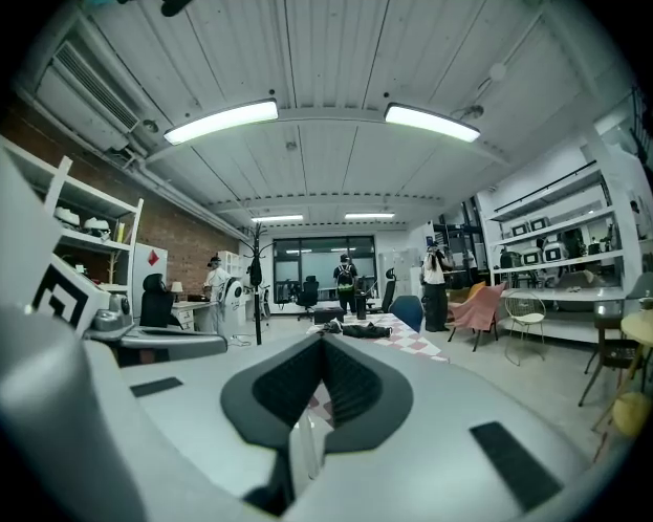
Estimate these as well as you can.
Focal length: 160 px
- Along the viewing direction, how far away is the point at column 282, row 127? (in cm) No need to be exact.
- 154 centimetres
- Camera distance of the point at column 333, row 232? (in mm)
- 5031 millimetres
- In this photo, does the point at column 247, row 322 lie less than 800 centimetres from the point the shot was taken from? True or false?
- True
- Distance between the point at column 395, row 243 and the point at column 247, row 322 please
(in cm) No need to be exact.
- 512 centimetres
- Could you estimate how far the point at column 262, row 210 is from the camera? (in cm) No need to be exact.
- 375 centimetres
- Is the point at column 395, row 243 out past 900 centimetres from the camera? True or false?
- False
